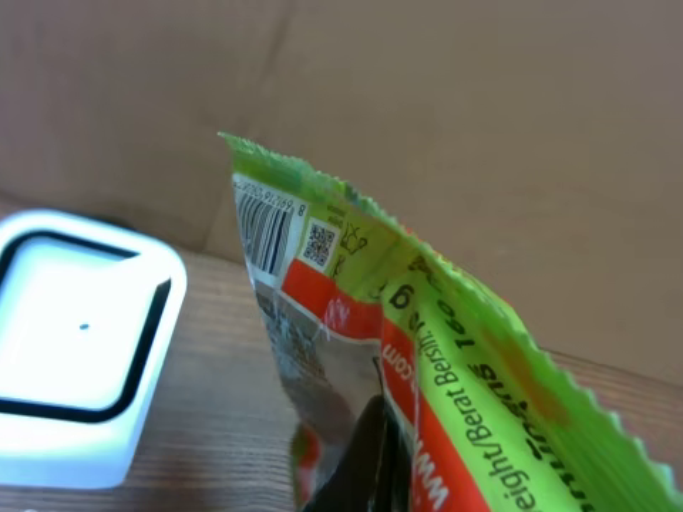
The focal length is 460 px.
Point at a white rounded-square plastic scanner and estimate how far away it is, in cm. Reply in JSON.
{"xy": [73, 289], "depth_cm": 22.1}
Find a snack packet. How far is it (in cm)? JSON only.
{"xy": [342, 292], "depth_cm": 10.1}
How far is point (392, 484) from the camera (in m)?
0.067
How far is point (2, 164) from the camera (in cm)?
28.3
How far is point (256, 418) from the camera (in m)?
0.314
